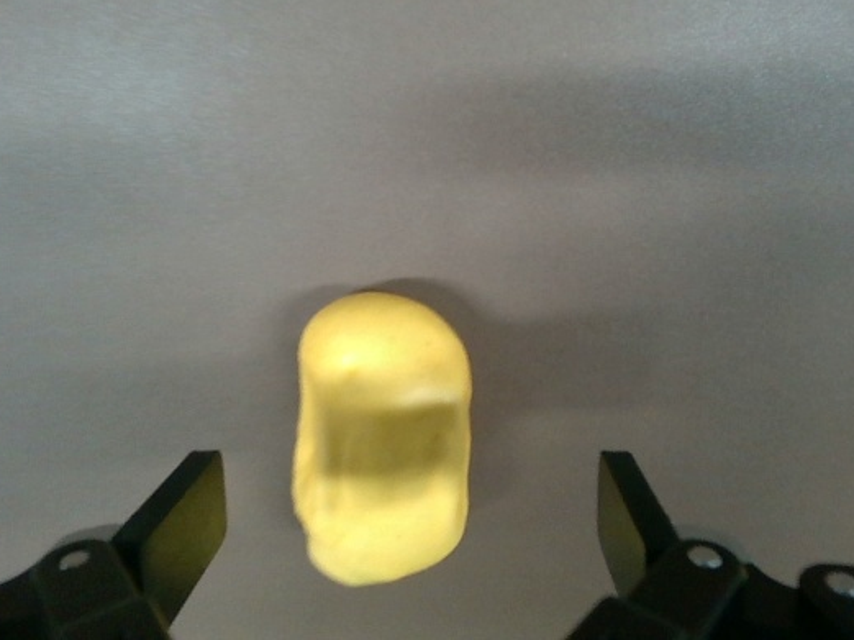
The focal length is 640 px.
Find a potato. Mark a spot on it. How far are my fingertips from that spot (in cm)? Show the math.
Where the fingertips would meet: at (412, 493), depth ≈ 16.4 cm
Potato: at (382, 435), depth ≈ 18.2 cm
Ahead = object depth − fingertip depth = 18.2 − 16.4 = 1.8 cm
Right of the fingertips ≈ -1.0 cm
Down from the fingertips ≈ -1.0 cm
Straight-line distance = √(ahead² + right² + down²) = √(1.8² + (-1.0)² + (-1.0)²) = 2.3 cm
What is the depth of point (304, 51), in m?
0.195
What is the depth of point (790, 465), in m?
0.230
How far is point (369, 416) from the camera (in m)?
0.181
